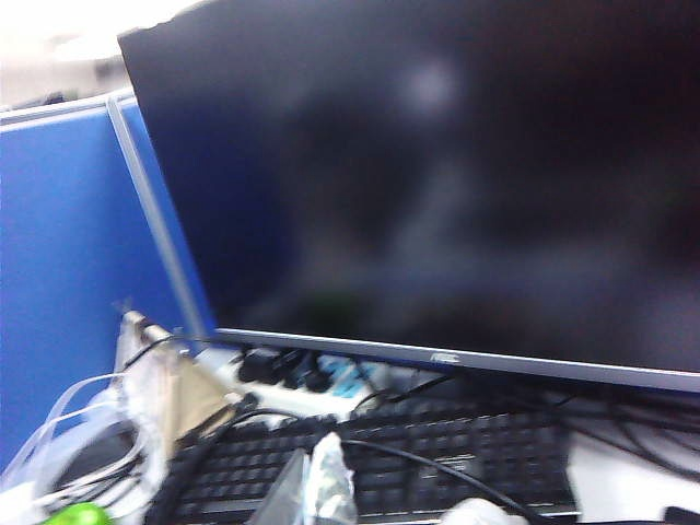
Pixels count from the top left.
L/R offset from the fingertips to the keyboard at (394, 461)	right: 4.1 cm
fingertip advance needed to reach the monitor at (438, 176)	31.9 cm
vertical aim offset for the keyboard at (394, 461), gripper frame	down: 34.3 cm
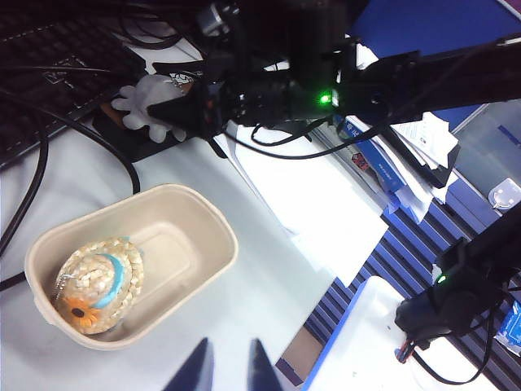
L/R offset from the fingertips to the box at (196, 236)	left: 7.2 cm
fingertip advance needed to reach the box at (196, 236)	27.0 cm
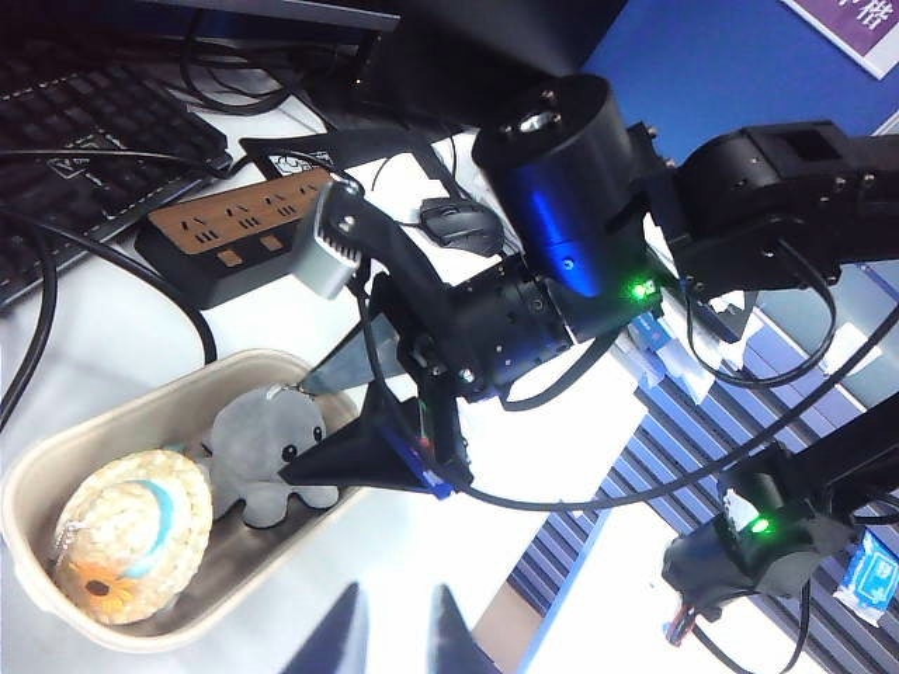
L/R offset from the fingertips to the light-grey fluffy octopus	left: 9.4 cm
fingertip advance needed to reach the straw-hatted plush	13.3 cm
